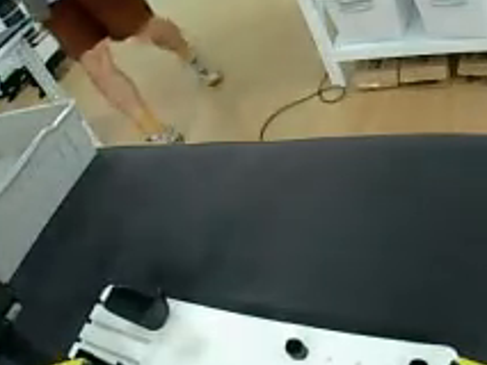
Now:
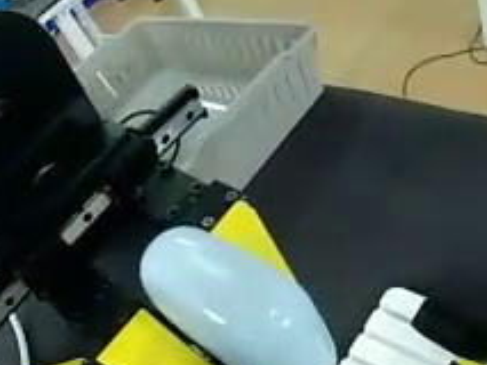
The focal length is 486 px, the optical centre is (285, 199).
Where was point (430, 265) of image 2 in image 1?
[141, 266]
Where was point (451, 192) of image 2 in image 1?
[164, 209]
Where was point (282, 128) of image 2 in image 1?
[61, 188]
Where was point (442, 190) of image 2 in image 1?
[158, 209]
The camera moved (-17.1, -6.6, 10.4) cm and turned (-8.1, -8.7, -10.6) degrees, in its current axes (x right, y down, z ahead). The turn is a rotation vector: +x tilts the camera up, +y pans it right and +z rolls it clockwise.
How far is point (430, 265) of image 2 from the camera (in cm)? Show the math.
In image 1: (141, 266)
Lens distortion: too large to triangulate
Estimated depth: about 33.2 cm
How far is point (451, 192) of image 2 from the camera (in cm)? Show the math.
In image 1: (164, 209)
Lens distortion: too large to triangulate
Estimated depth: about 36.5 cm
